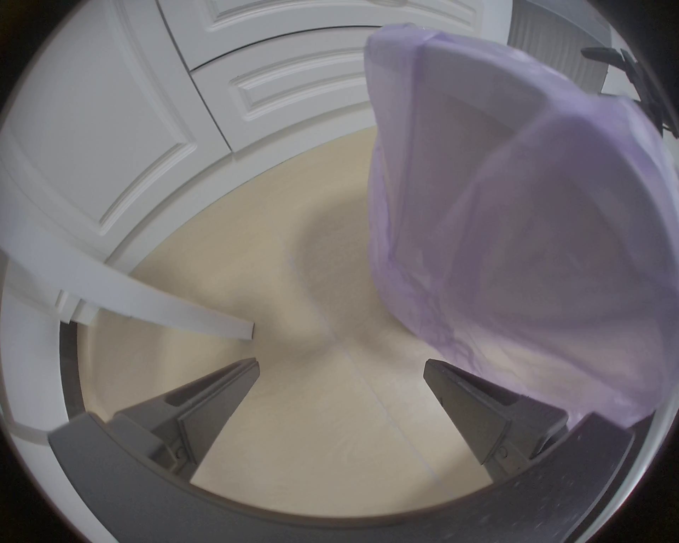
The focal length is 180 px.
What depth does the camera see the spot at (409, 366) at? I'd estimate 0.207 metres.
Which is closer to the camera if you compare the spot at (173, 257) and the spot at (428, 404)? The spot at (428, 404), it seems.
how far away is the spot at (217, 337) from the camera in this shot It's 0.245 metres away.
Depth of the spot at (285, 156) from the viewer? Depth: 0.383 metres.
